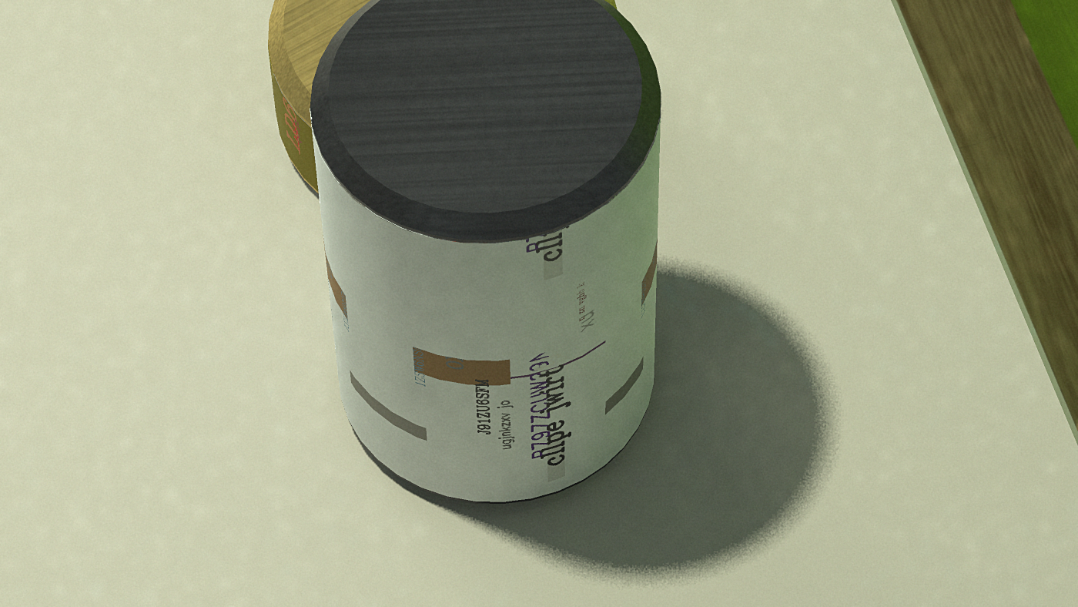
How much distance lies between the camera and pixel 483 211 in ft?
2.36

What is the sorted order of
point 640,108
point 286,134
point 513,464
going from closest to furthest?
point 640,108 < point 513,464 < point 286,134

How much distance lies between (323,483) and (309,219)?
0.249 ft

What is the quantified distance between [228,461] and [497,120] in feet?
0.42

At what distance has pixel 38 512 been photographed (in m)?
0.81

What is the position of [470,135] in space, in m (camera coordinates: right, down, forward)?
(-0.014, -0.035, 0.730)

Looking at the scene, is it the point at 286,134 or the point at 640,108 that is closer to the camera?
the point at 640,108

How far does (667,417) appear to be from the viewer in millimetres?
821

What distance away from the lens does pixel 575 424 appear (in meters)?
0.79

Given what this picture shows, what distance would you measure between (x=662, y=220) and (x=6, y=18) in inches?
7.00

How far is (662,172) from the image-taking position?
86.2 cm

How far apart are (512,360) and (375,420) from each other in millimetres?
52

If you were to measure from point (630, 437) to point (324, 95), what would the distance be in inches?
4.87

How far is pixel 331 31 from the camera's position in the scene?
0.84 meters

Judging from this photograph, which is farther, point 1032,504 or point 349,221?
point 1032,504

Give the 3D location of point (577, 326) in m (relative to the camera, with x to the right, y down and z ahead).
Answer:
(0.008, 0.005, 0.754)

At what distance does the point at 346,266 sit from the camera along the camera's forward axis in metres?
0.75

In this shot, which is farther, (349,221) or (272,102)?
(272,102)

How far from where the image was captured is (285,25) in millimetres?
845

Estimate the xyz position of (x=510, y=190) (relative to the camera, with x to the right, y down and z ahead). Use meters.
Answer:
(-0.006, -0.023, 0.721)

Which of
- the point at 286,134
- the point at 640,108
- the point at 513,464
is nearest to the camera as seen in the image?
the point at 640,108

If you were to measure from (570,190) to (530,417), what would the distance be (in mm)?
72

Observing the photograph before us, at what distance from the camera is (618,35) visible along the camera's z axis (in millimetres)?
745
